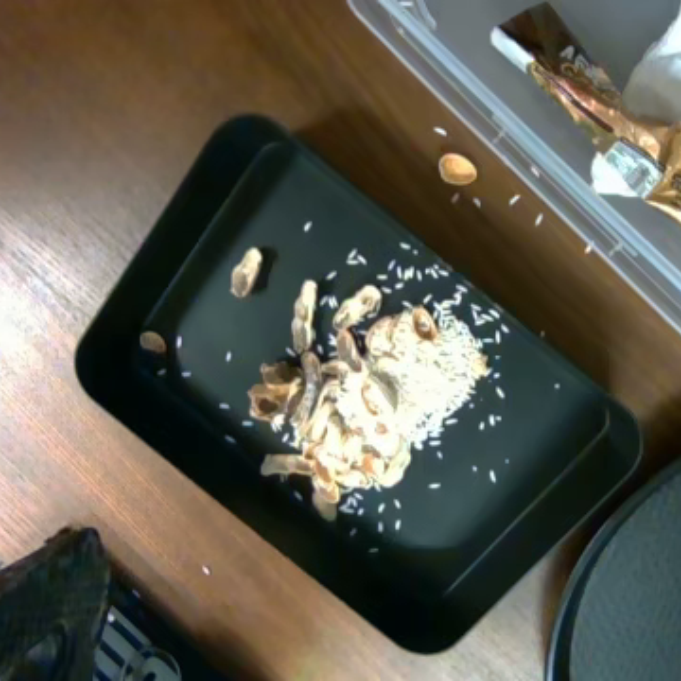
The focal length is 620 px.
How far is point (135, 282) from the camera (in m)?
0.337
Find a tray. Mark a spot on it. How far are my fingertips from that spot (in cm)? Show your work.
Where the fingertips would meet: pixel (405, 559), depth ≈ 9.5 cm
Tray: pixel (420, 570), depth ≈ 38.1 cm
Ahead = object depth - fingertip depth = 38.1 - 9.5 = 28.6 cm
Right of the fingertips ≈ 0.6 cm
Down from the fingertips ≈ 10.8 cm
Distance = √(ahead² + right² + down²) = √(28.6² + 0.6² + 10.8²) = 30.6 cm
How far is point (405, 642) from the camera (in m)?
0.351
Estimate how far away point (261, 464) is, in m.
0.381
